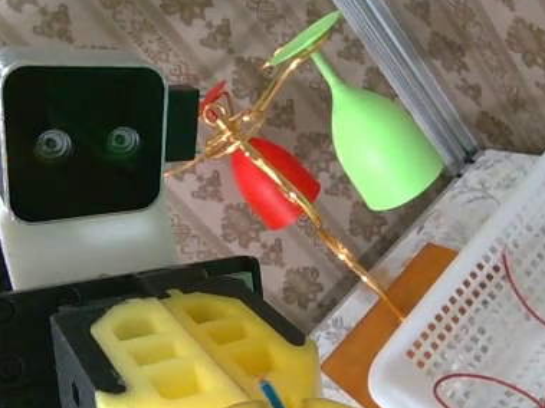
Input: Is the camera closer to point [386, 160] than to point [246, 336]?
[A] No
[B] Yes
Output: A
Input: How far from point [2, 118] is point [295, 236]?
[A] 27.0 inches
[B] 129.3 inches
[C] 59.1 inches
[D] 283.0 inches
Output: A
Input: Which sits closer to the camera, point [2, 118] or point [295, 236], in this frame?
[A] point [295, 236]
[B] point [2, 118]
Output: B
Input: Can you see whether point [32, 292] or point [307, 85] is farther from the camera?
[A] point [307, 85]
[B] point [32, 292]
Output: A
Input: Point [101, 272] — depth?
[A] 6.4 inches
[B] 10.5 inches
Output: A
